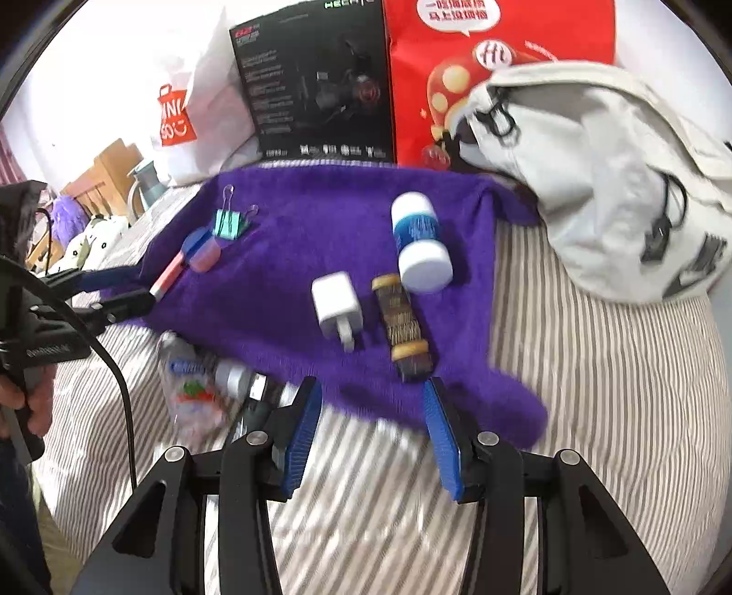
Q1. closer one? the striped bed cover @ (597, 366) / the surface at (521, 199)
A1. striped bed cover @ (597, 366)

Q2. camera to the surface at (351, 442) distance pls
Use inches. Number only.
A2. 5.8

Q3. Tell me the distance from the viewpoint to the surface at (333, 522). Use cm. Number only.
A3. 11.9

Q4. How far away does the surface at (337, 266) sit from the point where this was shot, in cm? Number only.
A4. 22.6

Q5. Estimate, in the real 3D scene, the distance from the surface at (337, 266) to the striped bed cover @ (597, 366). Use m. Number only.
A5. 0.217

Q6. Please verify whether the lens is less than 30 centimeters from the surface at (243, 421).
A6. yes

